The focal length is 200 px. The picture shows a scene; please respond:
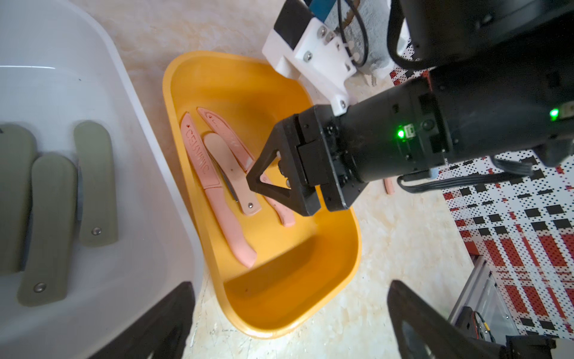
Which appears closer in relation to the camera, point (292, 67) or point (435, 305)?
point (292, 67)

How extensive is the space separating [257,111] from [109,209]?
0.194 metres

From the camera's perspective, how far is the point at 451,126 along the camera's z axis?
4.09 inches

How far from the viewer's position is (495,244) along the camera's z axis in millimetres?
531

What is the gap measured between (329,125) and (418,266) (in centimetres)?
38.1

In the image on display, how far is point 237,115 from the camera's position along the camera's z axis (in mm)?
265

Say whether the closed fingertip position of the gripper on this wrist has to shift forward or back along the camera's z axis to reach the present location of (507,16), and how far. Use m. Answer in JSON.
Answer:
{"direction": "back", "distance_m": 0.023}

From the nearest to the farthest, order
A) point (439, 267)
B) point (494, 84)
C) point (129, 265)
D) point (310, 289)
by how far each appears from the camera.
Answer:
point (494, 84)
point (129, 265)
point (310, 289)
point (439, 267)

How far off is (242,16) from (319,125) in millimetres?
309

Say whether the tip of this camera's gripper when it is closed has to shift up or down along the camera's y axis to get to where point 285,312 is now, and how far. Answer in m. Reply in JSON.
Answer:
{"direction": "down", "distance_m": 0.060}

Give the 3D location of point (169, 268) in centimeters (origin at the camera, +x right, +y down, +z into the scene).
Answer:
(-10.5, 7.6, 17.8)

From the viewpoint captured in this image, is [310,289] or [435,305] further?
[435,305]

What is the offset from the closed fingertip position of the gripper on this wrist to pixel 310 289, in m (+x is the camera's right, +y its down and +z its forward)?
(0.022, 0.056, 0.110)

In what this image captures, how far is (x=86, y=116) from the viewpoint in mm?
177

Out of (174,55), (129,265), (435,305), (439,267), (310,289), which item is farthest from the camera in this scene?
(439,267)

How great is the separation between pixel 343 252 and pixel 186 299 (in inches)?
7.20

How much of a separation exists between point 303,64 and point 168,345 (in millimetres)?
168

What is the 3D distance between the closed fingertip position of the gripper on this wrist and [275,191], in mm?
88

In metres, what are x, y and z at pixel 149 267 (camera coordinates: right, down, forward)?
(-0.118, 0.072, 0.170)

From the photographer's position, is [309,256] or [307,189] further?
[309,256]

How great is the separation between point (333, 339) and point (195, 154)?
260mm

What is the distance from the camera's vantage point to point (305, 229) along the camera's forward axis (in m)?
0.269

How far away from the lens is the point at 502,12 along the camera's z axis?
0.237ft

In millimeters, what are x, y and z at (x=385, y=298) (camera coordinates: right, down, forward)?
(148, 174, 310)

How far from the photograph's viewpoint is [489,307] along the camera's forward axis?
477 millimetres

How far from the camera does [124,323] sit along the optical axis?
0.153 metres

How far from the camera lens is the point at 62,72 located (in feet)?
0.579
